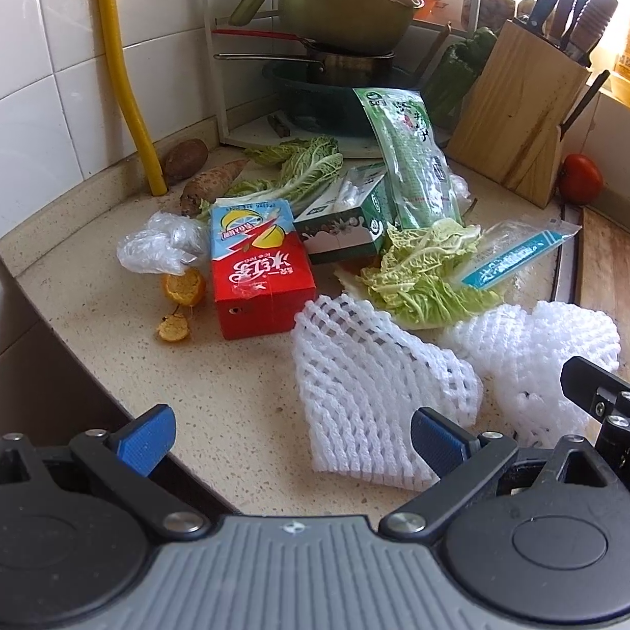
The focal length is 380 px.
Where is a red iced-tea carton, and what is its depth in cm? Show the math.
Pixel: (256, 268)
Edge pixels: (211, 271), (308, 259)
Span in the image = sqrt((308 - 211)^2 + (271 - 259)^2) = 98 px
Physical span: about 6.6 cm
Depth = focal length * physical span / span in the image = 380 * 6.6 / 98 = 25.6 cm
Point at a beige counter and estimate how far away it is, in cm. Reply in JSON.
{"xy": [97, 324], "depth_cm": 27.1}
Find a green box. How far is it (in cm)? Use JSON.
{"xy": [341, 217], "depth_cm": 24.4}
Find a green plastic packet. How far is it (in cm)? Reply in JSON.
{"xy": [413, 161], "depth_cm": 28.7}
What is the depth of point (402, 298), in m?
0.227
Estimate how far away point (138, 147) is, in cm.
34.9
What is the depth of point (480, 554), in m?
0.047
